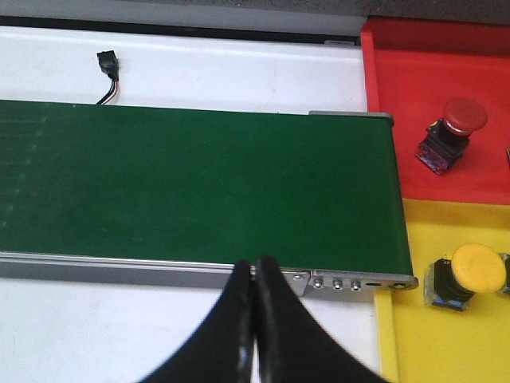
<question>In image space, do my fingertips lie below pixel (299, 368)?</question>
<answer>no</answer>
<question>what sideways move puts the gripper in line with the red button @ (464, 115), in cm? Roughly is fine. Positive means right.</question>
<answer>18</answer>
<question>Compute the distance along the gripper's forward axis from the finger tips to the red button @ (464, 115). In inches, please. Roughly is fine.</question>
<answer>10</answer>
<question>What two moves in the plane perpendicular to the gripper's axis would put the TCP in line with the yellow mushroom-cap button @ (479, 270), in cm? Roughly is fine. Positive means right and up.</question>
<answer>[16, -9]</answer>
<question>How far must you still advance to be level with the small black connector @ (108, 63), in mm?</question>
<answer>396</answer>
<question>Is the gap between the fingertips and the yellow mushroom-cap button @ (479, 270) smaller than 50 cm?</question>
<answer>yes</answer>
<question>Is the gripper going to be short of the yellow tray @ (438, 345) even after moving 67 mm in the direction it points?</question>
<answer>yes</answer>
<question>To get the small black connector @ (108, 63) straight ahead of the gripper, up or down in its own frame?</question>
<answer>up</answer>
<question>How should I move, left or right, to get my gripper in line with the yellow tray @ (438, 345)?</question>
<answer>right</answer>
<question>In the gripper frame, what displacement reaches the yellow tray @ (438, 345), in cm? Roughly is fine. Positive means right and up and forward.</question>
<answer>[15, -17, 16]</answer>
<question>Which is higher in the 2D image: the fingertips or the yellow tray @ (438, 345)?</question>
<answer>the fingertips</answer>
